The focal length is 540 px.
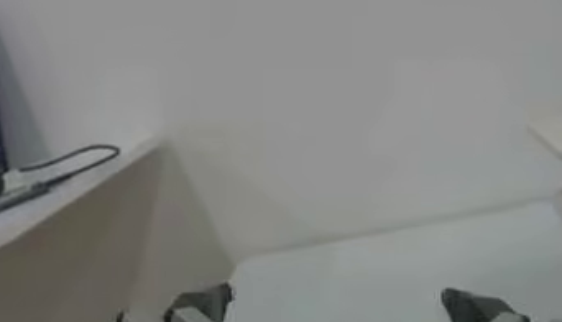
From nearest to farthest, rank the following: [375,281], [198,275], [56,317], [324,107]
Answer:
[375,281] → [324,107] → [198,275] → [56,317]

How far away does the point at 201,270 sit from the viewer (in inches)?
33.11

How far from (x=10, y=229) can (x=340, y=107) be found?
0.420 m

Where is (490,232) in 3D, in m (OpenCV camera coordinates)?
(0.257, 0.087, 0.645)

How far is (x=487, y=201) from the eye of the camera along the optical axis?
0.708 metres

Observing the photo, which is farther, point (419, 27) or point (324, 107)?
point (324, 107)

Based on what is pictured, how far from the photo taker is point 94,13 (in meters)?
0.787

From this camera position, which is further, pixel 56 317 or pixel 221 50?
pixel 56 317

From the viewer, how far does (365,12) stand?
695 millimetres

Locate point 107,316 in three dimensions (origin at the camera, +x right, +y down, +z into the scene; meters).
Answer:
(-0.283, 0.255, 0.903)

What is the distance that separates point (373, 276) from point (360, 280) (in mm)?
16

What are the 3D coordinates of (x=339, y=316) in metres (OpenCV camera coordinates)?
(0.063, 0.165, 0.570)

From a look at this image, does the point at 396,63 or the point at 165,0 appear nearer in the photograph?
the point at 396,63

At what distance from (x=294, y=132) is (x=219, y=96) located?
0.118m

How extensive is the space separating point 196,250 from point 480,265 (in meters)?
0.431

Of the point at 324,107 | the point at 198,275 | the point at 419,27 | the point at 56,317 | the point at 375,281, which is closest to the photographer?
the point at 375,281

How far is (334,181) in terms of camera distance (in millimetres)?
756

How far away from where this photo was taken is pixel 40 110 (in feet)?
2.769

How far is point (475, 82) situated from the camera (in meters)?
0.682

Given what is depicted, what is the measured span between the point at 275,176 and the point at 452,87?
272 millimetres

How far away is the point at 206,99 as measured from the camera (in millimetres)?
775

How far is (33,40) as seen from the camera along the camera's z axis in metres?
0.820

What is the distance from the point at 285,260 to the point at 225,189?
0.137m
